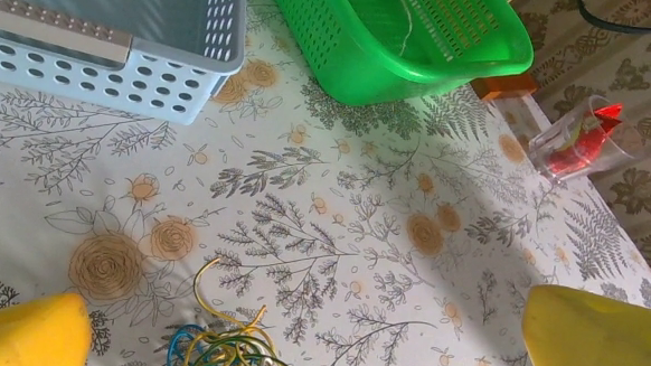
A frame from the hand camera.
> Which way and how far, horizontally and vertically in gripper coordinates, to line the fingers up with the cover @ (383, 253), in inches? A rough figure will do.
It's 3in to the right and 6in down.
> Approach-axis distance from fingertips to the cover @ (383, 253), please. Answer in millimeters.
212mm.
